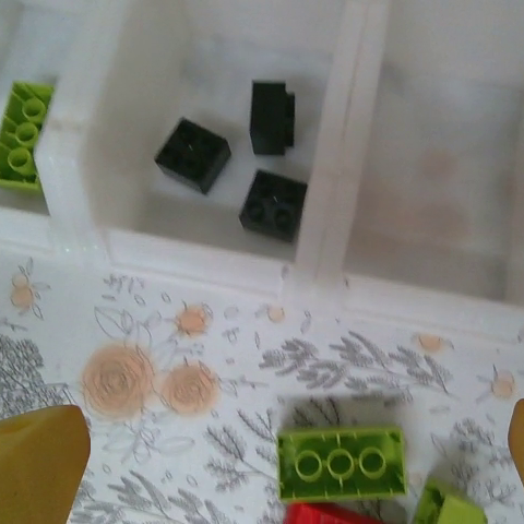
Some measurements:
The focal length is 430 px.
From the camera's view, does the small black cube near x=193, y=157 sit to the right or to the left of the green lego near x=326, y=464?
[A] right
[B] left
B

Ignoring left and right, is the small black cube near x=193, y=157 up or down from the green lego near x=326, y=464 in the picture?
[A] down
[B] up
B

